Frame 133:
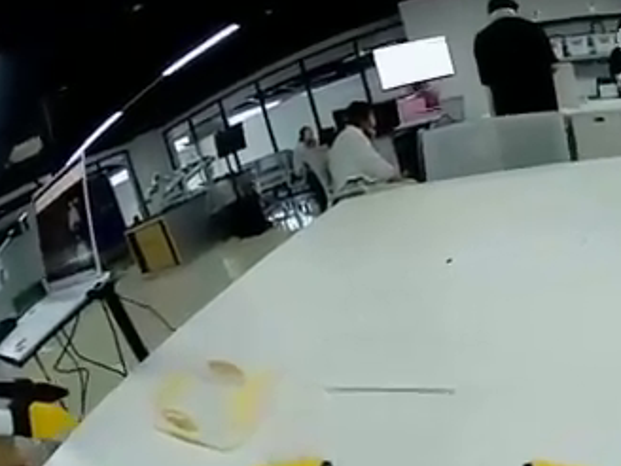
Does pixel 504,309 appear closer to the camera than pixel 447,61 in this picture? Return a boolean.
true
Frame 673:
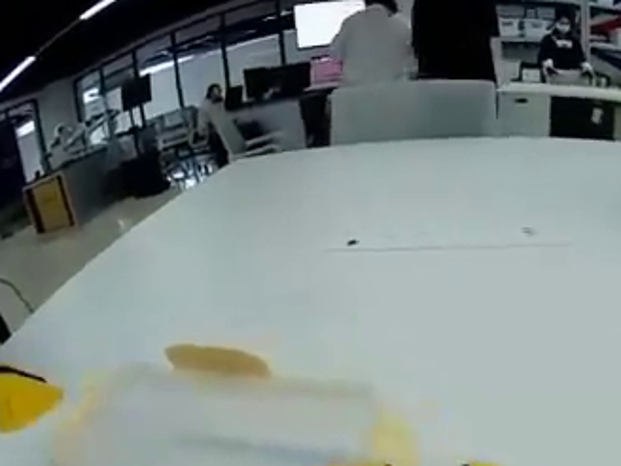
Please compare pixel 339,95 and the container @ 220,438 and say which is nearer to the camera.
the container @ 220,438
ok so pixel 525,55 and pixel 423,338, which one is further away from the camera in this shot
pixel 525,55
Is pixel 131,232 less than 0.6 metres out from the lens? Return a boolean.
false
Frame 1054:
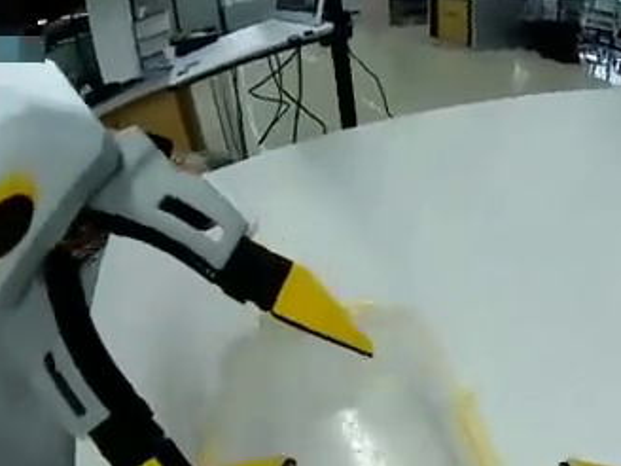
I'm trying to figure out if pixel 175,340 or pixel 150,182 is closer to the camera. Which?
pixel 150,182
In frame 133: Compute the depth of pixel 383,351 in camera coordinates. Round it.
0.4 metres
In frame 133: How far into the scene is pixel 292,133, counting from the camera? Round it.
6.1 metres
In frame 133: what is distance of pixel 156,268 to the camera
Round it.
5.3 metres
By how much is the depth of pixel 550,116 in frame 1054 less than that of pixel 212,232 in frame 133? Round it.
5.0 metres
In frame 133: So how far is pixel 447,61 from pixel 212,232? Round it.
3.9 metres
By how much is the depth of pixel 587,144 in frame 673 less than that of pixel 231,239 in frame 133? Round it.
4.7 metres
